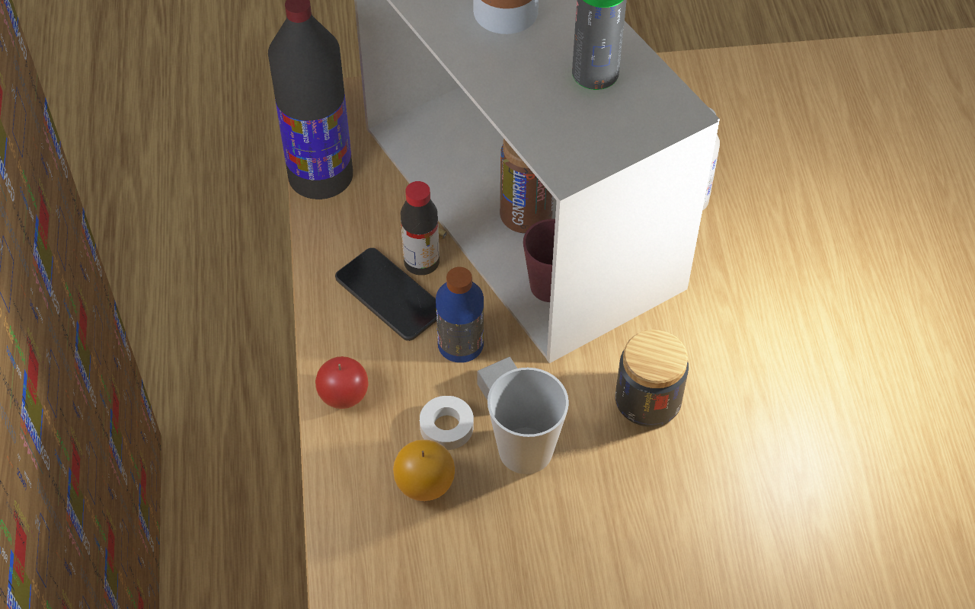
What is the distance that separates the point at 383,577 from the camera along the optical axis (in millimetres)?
1704

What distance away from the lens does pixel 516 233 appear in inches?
77.92

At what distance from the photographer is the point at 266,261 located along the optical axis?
3140 mm

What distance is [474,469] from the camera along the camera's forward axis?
1.784 metres

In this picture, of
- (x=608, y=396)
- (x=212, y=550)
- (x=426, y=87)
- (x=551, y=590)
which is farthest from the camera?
(x=212, y=550)

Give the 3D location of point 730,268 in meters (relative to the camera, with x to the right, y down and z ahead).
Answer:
(0.314, -0.047, 1.955)

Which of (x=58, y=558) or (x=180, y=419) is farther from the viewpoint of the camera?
(x=180, y=419)

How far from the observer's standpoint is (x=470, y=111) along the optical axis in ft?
6.899

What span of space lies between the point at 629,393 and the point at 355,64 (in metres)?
1.875

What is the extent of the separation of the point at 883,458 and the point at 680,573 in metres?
0.292

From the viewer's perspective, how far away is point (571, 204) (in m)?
1.629

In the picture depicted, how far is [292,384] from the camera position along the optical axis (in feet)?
9.733

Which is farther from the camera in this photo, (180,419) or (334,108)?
(180,419)

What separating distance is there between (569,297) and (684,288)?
0.218 m

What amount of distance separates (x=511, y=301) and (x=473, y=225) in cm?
13.2

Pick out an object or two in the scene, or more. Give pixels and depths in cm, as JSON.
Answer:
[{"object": "bottle", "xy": [460, 317], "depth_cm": 179.0}]

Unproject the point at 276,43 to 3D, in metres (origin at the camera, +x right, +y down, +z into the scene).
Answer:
(-0.255, -0.315, 1.830)

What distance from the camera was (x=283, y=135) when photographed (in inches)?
76.52
